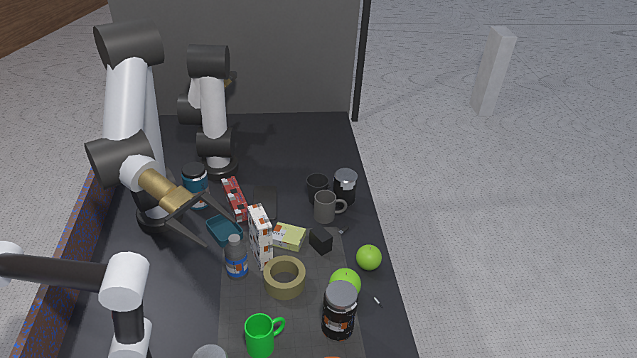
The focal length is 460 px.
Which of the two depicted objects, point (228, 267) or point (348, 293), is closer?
point (348, 293)

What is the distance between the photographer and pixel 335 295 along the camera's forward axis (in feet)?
3.481

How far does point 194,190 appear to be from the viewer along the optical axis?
1410 mm

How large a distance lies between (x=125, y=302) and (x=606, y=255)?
2.293 m

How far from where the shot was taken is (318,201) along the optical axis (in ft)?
4.594

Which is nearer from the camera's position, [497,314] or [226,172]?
[226,172]

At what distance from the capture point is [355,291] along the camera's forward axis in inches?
42.23

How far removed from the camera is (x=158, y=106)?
1.858 meters

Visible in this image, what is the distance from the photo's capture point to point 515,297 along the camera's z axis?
2.049 m

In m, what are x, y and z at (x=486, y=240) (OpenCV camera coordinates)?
(0.839, 0.307, 2.313)

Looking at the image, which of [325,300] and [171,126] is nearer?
[325,300]

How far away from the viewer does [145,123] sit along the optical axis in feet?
3.679

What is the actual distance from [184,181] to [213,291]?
358 millimetres

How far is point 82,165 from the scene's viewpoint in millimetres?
2630

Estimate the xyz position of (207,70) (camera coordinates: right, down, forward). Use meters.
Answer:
(-0.329, -0.321, 1.373)

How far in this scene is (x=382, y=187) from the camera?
102.23 inches

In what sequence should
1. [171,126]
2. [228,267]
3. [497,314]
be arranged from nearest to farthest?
[228,267] → [171,126] → [497,314]

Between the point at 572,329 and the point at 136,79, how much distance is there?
6.328 feet

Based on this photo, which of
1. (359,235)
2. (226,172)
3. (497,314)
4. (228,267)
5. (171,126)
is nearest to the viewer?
(228,267)

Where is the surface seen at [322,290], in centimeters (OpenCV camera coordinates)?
(1.1, 30.0, 125.0)

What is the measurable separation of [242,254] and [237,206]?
10.17 inches

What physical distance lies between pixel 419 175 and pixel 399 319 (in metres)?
1.597

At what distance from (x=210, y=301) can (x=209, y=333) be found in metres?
0.094
